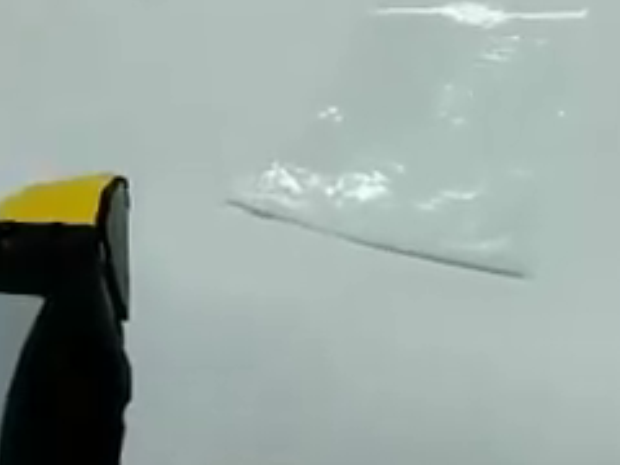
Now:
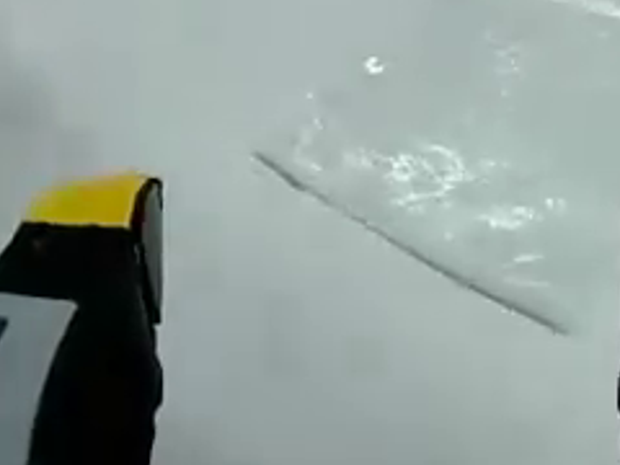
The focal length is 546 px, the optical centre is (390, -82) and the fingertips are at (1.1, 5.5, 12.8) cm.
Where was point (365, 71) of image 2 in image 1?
[316, 119]
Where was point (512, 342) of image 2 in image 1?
[480, 300]
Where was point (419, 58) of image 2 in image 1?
[355, 96]
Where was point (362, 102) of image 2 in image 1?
[313, 141]
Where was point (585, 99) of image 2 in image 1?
[508, 95]
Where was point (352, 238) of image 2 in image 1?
[322, 248]
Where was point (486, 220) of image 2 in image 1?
[441, 204]
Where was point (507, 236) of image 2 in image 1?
[462, 211]
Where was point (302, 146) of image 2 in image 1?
[267, 187]
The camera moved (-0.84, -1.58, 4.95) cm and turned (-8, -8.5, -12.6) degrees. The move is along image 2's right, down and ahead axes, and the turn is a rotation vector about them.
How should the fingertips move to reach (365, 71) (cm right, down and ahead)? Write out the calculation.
Same point in image 1: (316, 119)
Lens distortion: too large to triangulate
Depth by eye ≈ 29.9 cm
Right of the camera ≈ -1.4 cm
Down from the camera ≈ 8.6 cm
From the fingertips = (right, down, depth) - fingertips = (-1.4, 8.6, 29.9) - (1.1, 5.5, 12.8) = (-2.5, 3.1, 17.1) cm
Between the fingers? no
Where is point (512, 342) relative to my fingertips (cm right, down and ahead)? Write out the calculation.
Same point in image 1: (480, 300)
Lens distortion: too large to triangulate
Depth by eye ≈ 15.2 cm
Right of the camera ≈ 4.5 cm
Down from the camera ≈ 15.5 cm
From the fingertips = (right, down, depth) - fingertips = (4.5, 15.5, 15.2) - (1.1, 5.5, 12.8) = (3.4, 10.0, 2.4) cm
Between the fingers? no
